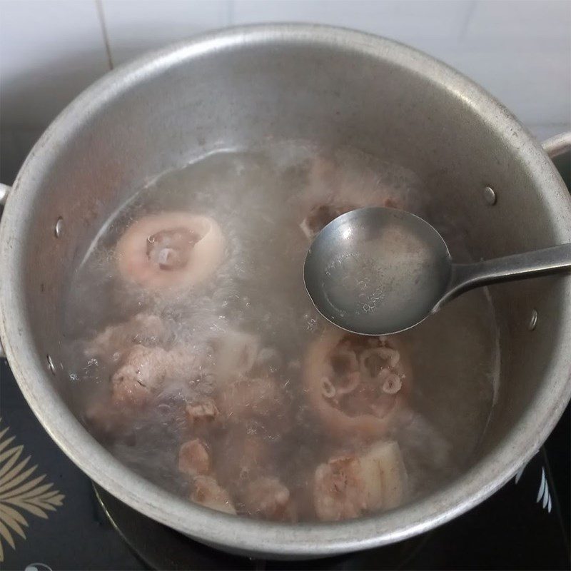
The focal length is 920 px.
(1) Does the meat chunk at [357, 382] measure less than 2.9 cm from side to side? Reply YES or NO.
Solution: NO
